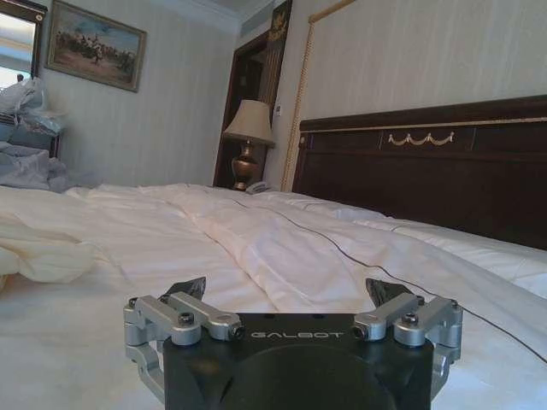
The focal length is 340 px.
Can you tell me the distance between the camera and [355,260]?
1.887ft

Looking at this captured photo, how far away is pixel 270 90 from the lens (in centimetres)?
289.5

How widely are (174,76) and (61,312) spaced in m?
3.614

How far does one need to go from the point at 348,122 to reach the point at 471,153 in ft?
2.493

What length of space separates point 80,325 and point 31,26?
3.578m

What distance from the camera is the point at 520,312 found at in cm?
43.2

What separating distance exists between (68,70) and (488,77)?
3.311 meters

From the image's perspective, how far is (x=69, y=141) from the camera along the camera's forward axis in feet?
10.327

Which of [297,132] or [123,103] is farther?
[123,103]

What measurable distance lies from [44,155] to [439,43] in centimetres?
176.2

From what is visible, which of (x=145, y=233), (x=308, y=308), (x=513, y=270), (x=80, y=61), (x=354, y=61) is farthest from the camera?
(x=80, y=61)

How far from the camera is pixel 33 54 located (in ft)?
9.473

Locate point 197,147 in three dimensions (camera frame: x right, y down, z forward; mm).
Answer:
(-806, -670, 3751)

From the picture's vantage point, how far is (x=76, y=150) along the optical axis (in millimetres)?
3187

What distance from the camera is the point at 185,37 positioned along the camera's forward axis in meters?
3.512

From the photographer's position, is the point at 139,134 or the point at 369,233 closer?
the point at 369,233

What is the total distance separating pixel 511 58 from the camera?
49.54 inches

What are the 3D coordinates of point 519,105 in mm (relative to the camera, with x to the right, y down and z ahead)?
(890, -361, 1173)

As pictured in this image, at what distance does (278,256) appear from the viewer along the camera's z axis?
543 mm

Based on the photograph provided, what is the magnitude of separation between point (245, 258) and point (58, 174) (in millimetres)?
985

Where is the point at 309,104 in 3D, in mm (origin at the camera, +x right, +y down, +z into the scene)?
(292, -731, 2381)

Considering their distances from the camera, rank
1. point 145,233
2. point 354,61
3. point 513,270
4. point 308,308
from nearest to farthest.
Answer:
point 308,308 → point 145,233 → point 513,270 → point 354,61

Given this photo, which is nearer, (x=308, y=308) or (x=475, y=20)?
(x=308, y=308)
